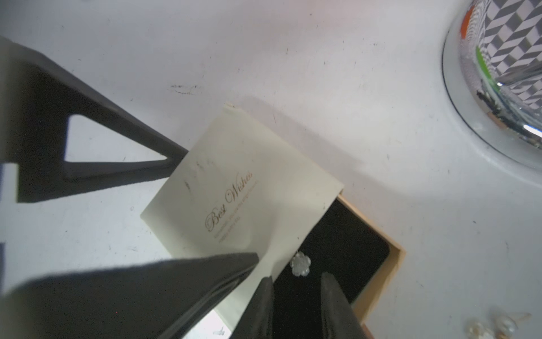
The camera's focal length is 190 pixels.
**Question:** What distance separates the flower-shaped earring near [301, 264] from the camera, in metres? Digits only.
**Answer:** 0.122

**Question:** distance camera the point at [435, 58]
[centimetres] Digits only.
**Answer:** 14.6

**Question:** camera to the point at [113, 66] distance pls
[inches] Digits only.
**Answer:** 8.1

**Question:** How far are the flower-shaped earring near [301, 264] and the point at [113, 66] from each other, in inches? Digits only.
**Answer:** 10.4

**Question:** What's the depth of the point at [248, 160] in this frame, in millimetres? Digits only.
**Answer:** 110

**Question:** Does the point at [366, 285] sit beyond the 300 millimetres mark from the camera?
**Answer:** No

